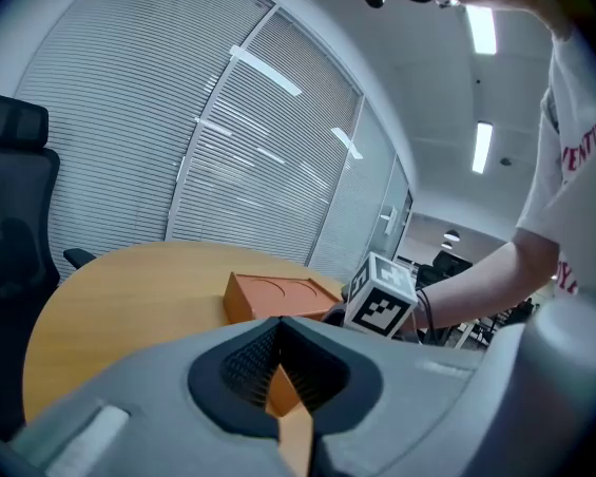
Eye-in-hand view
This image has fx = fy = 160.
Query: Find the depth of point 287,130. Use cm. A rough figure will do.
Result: I'd estimate 89 cm.
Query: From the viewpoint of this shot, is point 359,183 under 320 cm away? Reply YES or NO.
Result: YES
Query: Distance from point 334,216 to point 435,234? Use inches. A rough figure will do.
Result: ~183 in
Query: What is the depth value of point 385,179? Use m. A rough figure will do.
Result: I'd estimate 1.98 m.
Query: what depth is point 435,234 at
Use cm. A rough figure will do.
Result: It's roughly 407 cm from the lens.
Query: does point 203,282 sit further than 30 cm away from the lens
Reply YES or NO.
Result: YES
